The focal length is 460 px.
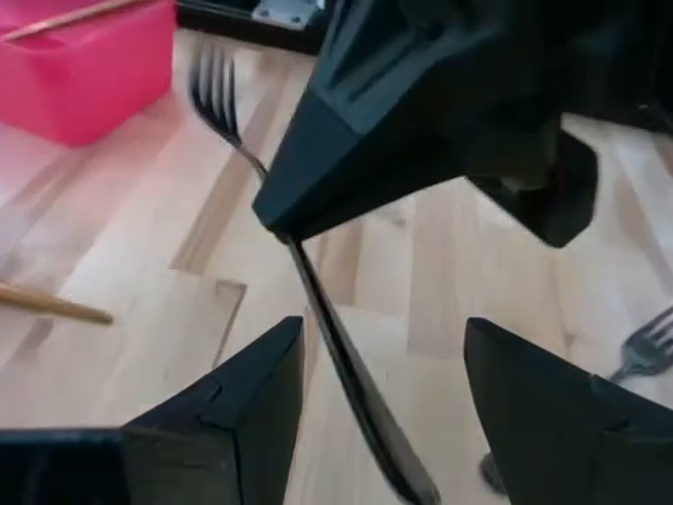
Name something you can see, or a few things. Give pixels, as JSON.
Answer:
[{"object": "dark metal fork", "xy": [314, 300]}]

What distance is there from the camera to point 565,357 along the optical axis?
241 millimetres

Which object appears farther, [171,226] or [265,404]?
[171,226]

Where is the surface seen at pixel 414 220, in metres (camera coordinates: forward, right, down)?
(0.297, 0.051, -0.021)

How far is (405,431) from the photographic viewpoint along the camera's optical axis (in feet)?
0.664

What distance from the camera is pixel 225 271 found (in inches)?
9.78

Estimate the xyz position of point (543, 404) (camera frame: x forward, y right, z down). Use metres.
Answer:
(0.071, 0.033, 0.024)

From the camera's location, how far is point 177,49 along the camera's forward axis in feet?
1.325

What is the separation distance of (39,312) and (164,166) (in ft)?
0.400

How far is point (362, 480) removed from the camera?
18.6 cm

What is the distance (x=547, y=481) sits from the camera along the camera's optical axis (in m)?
0.070

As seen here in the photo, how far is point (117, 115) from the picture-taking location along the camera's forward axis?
0.314 m

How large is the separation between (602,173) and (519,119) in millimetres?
305

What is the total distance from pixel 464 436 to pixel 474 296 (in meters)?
0.084

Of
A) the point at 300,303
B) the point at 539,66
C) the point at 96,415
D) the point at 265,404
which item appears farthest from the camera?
the point at 300,303

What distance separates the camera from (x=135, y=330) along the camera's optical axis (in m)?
0.218

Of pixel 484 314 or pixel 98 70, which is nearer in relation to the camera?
pixel 484 314

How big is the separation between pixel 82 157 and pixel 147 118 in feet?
0.195
